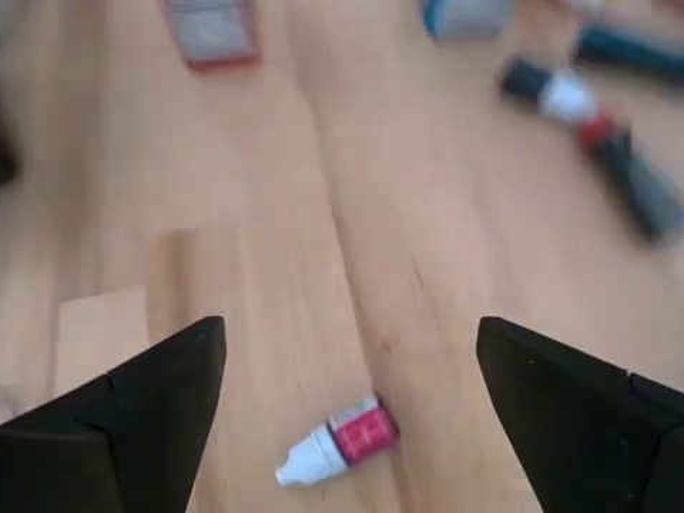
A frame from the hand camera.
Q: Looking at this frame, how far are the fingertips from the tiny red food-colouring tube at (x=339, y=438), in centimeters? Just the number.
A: 7.5
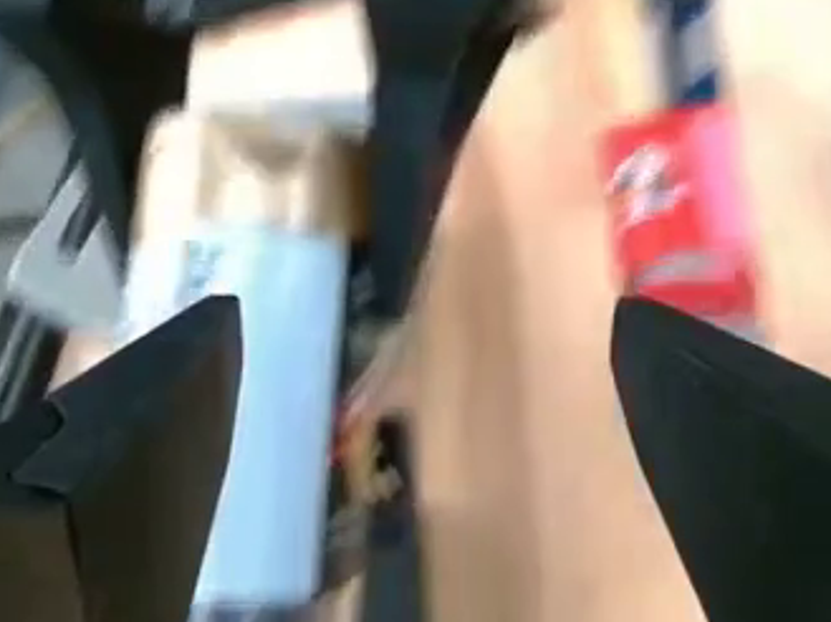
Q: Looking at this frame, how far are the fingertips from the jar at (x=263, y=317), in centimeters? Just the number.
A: 5.8
